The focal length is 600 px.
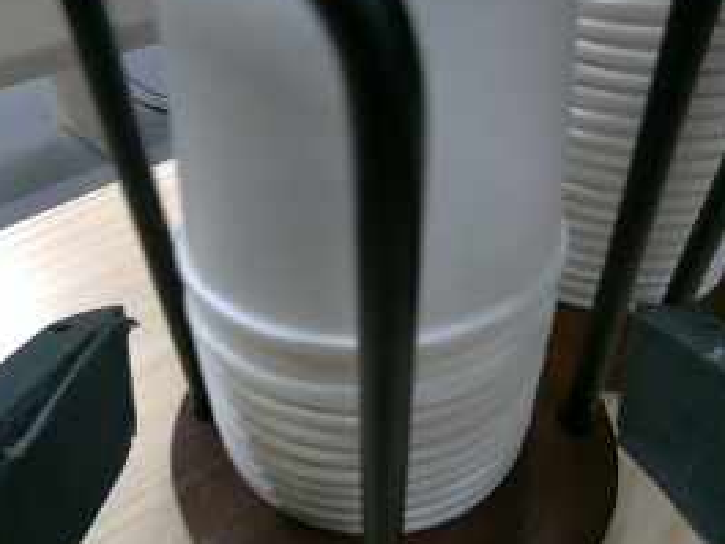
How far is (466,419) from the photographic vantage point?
0.103 meters

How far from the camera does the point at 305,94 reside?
71 millimetres

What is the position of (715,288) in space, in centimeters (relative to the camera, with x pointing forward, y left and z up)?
(18.3, -10.6, -0.5)

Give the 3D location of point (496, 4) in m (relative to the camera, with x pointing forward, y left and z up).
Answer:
(0.069, -0.015, 0.030)

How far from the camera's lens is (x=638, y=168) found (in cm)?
10.4

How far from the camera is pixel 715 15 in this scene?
88mm

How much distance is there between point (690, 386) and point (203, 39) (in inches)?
3.05

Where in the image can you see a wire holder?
[367, 236]

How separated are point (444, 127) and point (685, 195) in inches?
3.97

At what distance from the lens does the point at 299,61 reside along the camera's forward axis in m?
0.069

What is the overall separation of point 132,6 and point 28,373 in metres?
1.653

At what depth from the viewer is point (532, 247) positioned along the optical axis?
0.310ft

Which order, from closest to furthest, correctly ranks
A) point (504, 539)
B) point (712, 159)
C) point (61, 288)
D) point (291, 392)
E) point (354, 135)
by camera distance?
point (354, 135) → point (291, 392) → point (504, 539) → point (712, 159) → point (61, 288)

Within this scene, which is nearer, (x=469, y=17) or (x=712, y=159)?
(x=469, y=17)

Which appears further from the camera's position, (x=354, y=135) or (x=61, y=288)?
(x=61, y=288)

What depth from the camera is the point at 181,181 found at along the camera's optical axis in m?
0.089

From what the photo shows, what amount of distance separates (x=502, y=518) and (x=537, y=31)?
0.314ft

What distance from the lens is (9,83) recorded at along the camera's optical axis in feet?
4.306
